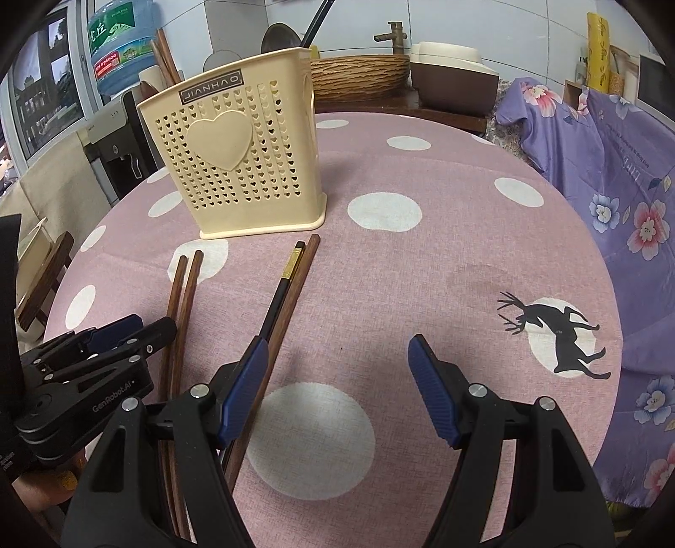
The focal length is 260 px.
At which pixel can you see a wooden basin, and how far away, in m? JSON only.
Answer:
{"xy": [358, 76], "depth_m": 0.535}

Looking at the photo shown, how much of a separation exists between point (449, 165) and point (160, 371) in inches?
14.91

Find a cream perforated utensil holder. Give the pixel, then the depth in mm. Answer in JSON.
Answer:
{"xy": [240, 160], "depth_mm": 178}

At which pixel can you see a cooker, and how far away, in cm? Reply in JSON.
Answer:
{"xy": [455, 80], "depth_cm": 42.3}

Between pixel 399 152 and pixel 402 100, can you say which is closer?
pixel 399 152

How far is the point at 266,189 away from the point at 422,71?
0.54 m

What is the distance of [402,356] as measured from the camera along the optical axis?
143 millimetres

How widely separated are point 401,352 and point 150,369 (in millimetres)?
179

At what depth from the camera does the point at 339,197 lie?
0.859 feet

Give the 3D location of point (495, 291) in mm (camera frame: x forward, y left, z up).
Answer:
(165, -115, -14)

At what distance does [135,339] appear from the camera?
0.11 m

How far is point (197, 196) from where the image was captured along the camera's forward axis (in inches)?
8.05

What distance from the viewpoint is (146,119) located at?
13.9 cm

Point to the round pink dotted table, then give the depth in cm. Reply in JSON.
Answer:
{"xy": [422, 274], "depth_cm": 18.4}

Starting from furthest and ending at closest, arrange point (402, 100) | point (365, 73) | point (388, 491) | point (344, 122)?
point (402, 100) > point (365, 73) > point (344, 122) > point (388, 491)

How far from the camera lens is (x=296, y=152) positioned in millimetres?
176

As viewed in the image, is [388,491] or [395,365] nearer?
[388,491]

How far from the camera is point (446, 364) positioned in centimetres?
8.9

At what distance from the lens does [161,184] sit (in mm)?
381

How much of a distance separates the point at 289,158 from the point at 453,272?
0.15 metres

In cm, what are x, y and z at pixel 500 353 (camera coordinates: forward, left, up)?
(13.3, -10.1, -5.1)
